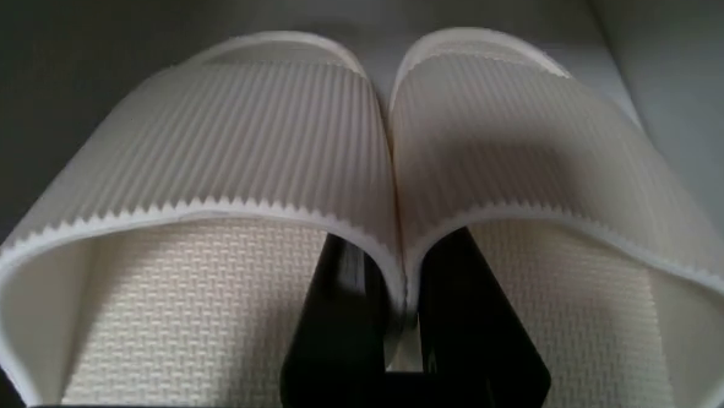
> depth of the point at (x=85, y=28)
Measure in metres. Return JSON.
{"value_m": 0.200}
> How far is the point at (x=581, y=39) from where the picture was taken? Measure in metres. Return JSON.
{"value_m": 0.228}
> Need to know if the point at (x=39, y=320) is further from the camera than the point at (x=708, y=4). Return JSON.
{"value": false}
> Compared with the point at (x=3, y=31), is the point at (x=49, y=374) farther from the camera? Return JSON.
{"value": false}
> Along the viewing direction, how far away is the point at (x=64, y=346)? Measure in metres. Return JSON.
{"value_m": 0.112}
